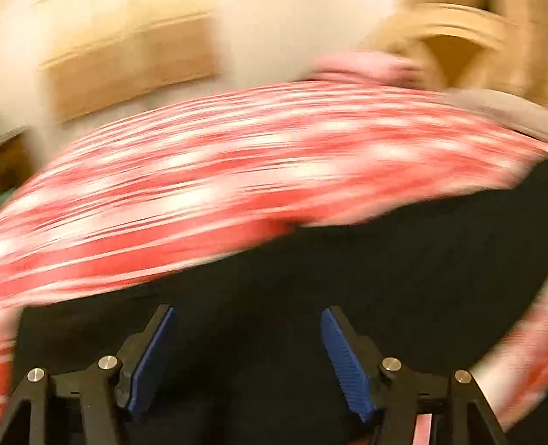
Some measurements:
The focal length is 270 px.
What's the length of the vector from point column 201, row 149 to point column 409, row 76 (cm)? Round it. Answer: 132 cm
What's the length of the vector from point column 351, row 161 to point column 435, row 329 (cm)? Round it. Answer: 28 cm
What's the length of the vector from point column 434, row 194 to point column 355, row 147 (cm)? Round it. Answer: 18 cm
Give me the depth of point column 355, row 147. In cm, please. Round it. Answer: 43 cm
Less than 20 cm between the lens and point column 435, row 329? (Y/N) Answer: Y
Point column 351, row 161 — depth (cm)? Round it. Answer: 38 cm
